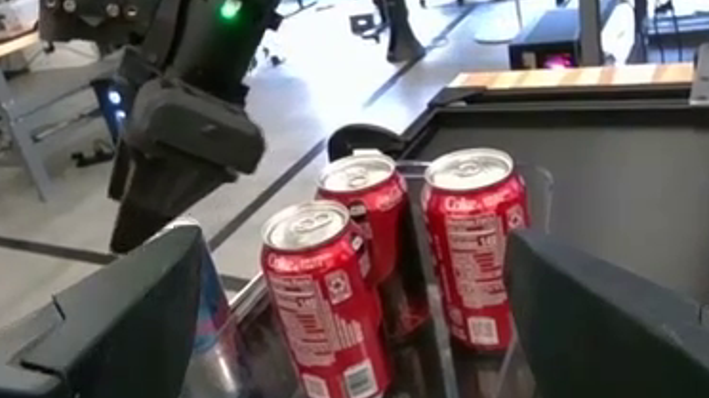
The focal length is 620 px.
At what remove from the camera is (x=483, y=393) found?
396 mm

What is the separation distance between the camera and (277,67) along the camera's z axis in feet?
13.662

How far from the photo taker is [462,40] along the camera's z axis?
141.20 inches

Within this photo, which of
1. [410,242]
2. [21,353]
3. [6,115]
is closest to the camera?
[21,353]

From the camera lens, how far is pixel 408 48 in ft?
11.597

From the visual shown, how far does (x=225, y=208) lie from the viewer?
2506 millimetres

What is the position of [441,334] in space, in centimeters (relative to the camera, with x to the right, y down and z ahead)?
(6.0, 9.5, 45.2)

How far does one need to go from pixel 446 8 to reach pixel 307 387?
12.801 ft

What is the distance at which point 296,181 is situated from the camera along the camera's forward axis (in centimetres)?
255.1

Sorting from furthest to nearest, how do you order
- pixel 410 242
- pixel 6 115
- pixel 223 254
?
pixel 6 115, pixel 223 254, pixel 410 242

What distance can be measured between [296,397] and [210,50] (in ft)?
0.816

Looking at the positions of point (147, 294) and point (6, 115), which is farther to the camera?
point (6, 115)

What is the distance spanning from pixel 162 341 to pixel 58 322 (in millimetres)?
19

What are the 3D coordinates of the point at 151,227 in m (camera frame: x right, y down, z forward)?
(-0.102, 0.014, 0.305)

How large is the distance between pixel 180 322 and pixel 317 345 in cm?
28.6

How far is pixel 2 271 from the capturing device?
2458 millimetres

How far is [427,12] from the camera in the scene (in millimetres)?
3994

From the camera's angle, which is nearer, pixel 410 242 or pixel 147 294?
pixel 147 294

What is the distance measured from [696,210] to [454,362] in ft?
0.821

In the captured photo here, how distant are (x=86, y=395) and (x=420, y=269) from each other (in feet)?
1.283

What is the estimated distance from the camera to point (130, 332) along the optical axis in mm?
72

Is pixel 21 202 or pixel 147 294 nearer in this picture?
pixel 147 294

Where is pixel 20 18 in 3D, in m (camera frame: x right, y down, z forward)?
(-1.750, -0.942, 3.016)
